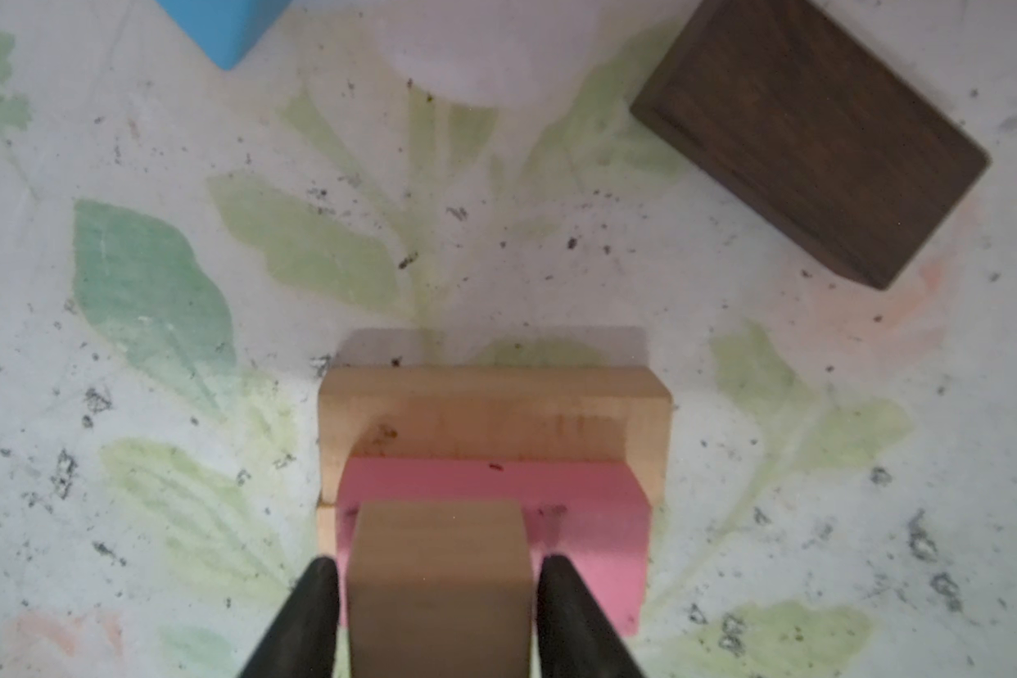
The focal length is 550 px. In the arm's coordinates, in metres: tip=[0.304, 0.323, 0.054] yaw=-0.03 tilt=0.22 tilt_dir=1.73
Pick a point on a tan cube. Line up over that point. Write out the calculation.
Tan cube: pixel (440, 590)
Where the gripper would land: (431, 590)
Error right in the image: about 0.002 m
Error up in the image: about 0.010 m
Image right, in the arm's axes = (cos(yaw), sin(yaw)) = (cos(-0.03), sin(-0.03)) = (1.000, -0.030)
Image up, in the arm's axes = (-sin(yaw), cos(yaw)) = (0.030, 1.000)
Move = error right * image right + error up * image up = 0.002 * (1.000, -0.030) + 0.010 * (0.030, 1.000) = (0.002, 0.010) m
Target = tip + move = (0.304, 0.323) + (0.002, 0.010) = (0.306, 0.333) m
Length of the move = sqrt(0.002^2 + 0.010^2) = 0.010 m
Lined up before moving (within 0.02 m)? 0.010 < 0.02, so yes
